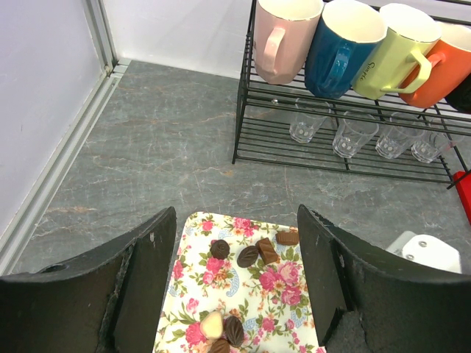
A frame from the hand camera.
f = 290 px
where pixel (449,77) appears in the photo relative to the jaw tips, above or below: Above
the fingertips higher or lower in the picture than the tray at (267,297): Higher
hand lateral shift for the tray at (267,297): Right by 40 millimeters
